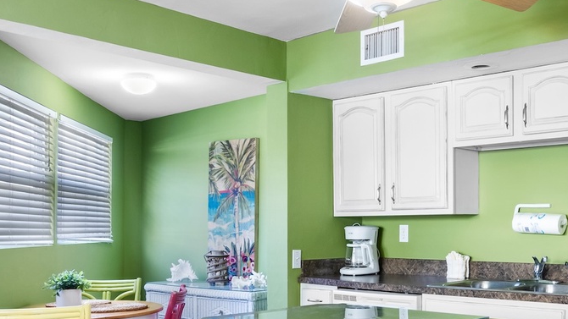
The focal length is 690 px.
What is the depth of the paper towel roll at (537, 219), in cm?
400.4
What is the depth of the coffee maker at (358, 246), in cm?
466.0
